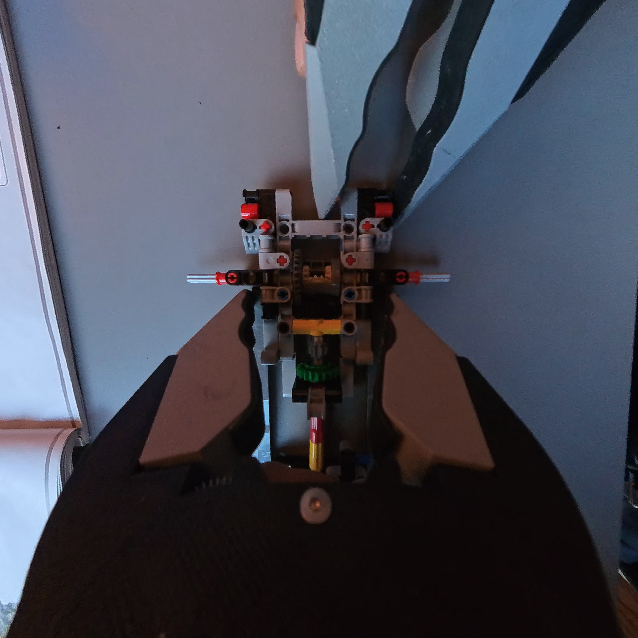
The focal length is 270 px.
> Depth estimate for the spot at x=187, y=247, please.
Approx. 0.153 m
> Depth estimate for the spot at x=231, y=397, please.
Approx. 0.075 m
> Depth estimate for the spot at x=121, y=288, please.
Approx. 0.157 m
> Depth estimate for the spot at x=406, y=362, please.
Approx. 0.088 m
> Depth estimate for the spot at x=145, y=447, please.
Approx. 0.063 m
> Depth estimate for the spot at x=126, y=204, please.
Approx. 0.151 m
